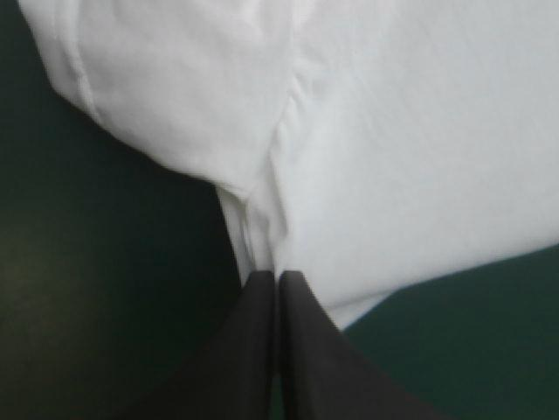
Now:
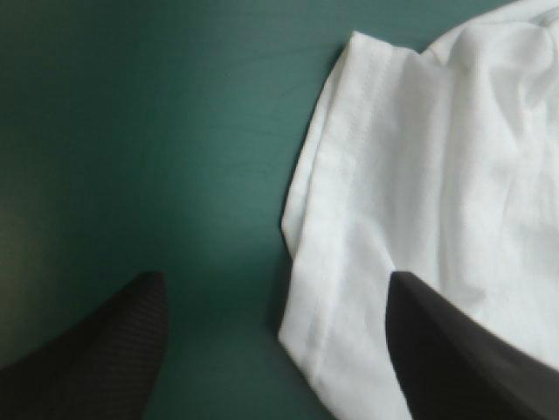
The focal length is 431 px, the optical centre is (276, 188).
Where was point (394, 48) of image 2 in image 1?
out of view
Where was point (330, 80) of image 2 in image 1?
out of view
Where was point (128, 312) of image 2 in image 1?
on the gripper
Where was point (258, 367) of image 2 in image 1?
[67, 244]
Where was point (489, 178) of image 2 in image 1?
out of view
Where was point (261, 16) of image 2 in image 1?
out of view
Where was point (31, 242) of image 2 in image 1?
out of view
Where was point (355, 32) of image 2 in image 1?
out of view
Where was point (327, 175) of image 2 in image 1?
out of view
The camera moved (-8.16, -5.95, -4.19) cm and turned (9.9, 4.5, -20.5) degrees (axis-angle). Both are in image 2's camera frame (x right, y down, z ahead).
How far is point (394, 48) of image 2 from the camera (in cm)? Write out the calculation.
Same point in image 1: out of view, so can't triangulate
Depth ≈ 19.4 cm
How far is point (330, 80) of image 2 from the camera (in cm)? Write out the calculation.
Same point in image 1: out of view, so can't triangulate
Depth ≈ 19.6 cm
